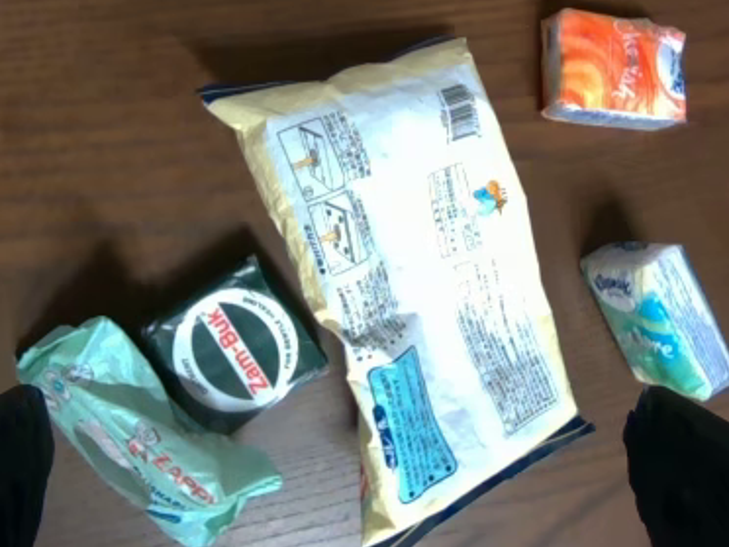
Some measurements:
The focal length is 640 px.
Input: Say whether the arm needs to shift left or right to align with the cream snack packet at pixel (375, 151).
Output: right
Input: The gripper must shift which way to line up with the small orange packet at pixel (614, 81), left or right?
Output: right
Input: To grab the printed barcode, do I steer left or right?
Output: right
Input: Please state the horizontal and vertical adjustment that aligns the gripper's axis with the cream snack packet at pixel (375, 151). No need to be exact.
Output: right 2 cm, down 3 cm
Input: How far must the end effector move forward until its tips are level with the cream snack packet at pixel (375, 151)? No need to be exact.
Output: about 18 cm
